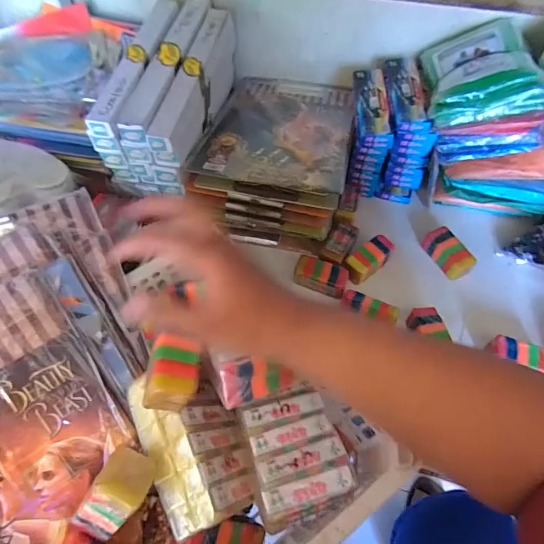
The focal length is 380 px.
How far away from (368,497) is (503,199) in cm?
54.2

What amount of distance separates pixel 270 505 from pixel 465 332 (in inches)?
15.52

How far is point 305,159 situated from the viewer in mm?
604

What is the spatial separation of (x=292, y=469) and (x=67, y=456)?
0.644 feet

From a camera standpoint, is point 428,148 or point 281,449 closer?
point 281,449

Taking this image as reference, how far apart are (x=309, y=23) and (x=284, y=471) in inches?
29.67

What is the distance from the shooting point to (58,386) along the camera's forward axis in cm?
33.7

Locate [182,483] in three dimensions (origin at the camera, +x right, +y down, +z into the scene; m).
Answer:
(-0.072, 0.170, 0.305)

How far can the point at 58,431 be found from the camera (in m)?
0.335

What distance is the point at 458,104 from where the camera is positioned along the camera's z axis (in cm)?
56.5

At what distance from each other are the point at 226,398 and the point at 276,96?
2.124 ft

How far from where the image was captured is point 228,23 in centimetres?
67.1

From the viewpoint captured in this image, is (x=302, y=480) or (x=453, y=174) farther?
(x=453, y=174)

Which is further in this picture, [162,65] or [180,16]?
[180,16]

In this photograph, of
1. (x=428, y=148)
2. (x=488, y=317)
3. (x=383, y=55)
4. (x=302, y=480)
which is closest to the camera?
(x=302, y=480)

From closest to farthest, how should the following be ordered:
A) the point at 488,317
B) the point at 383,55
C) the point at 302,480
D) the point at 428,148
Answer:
1. the point at 302,480
2. the point at 488,317
3. the point at 428,148
4. the point at 383,55

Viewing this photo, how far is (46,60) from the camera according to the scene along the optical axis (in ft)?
2.154

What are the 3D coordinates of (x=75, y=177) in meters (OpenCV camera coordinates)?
(-0.307, -0.147, 0.594)

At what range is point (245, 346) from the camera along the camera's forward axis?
266 mm

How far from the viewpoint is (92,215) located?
0.404 meters

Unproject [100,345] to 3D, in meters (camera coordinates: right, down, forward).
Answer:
(-0.164, 0.070, 0.362)

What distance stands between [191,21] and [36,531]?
739mm

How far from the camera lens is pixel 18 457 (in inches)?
12.70
